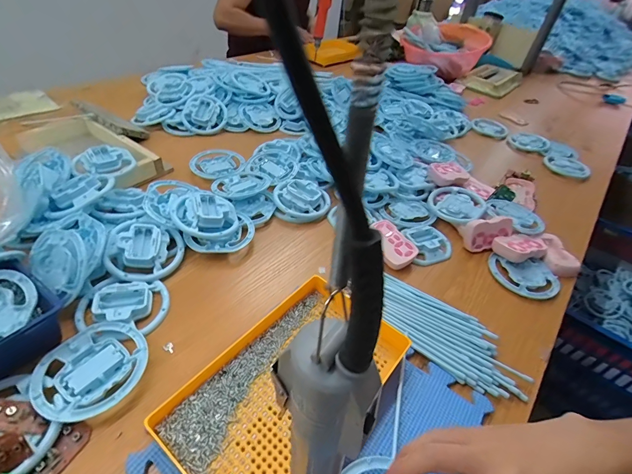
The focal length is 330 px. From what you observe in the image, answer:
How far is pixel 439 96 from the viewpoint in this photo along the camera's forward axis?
3.444 ft

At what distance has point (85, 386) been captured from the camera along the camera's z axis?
1.135ft

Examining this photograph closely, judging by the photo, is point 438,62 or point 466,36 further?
point 466,36

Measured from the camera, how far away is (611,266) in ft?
4.254

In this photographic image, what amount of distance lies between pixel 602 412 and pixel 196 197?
1.367m

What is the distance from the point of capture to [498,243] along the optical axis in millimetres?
564

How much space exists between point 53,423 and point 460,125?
1.023 metres

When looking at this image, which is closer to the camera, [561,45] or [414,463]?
[414,463]

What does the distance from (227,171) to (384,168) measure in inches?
12.55

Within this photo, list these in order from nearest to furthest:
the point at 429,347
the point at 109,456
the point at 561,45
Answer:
the point at 109,456, the point at 429,347, the point at 561,45

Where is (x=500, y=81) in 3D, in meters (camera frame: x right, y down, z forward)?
(0.779, -0.655, 1.407)

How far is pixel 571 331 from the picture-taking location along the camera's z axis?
0.959 metres

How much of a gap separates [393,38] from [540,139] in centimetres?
73.6

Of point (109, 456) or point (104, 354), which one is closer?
point (109, 456)

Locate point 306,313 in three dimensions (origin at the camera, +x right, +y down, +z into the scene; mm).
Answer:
(-12, 99, 429)

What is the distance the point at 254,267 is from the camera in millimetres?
508

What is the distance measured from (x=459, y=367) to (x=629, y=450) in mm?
161

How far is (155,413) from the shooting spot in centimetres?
30.7

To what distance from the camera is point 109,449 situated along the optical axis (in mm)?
319

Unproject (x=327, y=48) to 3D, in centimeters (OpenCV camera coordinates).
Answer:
(5.3, -88.0, 155.7)

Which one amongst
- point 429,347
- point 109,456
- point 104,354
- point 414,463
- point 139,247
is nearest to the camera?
point 414,463

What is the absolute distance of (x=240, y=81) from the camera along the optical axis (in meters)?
0.861

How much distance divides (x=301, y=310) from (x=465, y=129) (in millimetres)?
803
